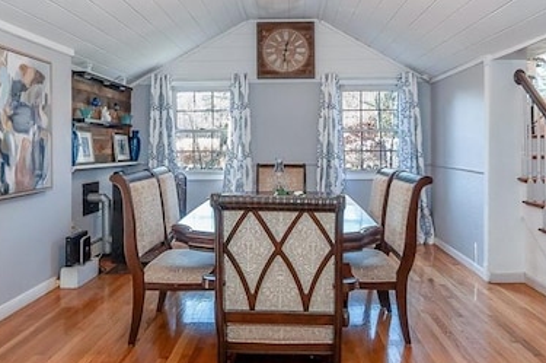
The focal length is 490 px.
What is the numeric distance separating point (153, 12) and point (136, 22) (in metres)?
0.19

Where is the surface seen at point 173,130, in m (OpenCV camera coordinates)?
(-1.19, -0.63, 5.90)

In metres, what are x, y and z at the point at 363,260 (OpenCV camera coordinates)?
(0.58, 0.49, 3.11)

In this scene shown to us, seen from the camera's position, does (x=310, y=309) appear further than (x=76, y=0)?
No

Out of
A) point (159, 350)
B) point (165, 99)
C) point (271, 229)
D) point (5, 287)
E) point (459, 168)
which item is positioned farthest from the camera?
point (165, 99)

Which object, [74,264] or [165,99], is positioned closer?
[74,264]

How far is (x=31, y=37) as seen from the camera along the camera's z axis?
3613 millimetres

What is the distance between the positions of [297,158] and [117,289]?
8.85ft

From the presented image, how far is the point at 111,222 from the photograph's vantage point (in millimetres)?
5209

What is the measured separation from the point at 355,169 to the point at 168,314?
3.25 m

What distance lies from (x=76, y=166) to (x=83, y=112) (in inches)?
21.2

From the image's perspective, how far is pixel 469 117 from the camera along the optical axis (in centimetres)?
462

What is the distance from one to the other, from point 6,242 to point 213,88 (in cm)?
320

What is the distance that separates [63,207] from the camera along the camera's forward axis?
4.25 m

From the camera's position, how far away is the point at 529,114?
4032 millimetres

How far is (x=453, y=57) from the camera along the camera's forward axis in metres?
4.59

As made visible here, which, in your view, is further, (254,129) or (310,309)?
(254,129)

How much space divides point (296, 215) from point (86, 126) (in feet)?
12.0

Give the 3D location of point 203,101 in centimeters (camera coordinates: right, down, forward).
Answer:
(-88, -102, 612)

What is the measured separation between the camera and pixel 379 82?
19.2ft

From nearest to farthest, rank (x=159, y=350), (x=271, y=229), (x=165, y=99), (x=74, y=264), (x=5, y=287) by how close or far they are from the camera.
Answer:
(x=271, y=229) → (x=159, y=350) → (x=5, y=287) → (x=74, y=264) → (x=165, y=99)

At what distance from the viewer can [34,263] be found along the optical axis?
3846 millimetres

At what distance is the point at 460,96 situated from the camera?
4843mm
